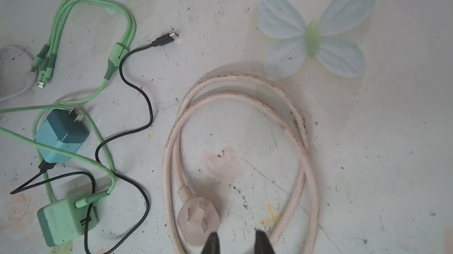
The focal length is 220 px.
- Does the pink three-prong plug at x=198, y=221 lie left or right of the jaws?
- left
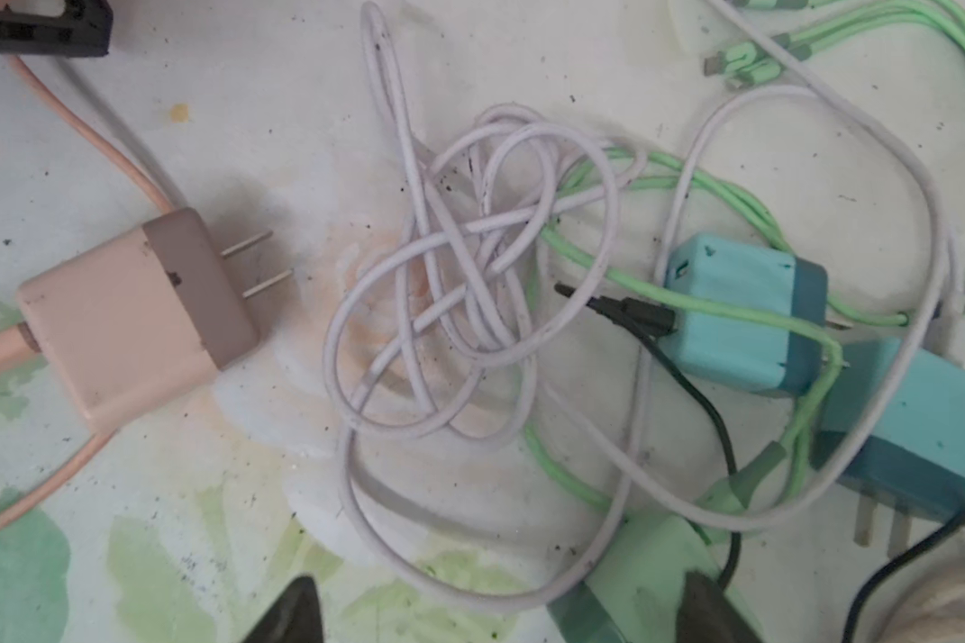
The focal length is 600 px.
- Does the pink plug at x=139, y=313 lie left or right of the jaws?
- left
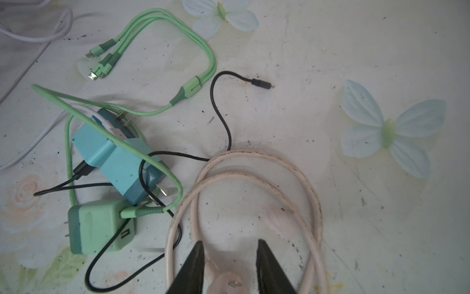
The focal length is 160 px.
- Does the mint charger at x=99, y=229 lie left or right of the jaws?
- left
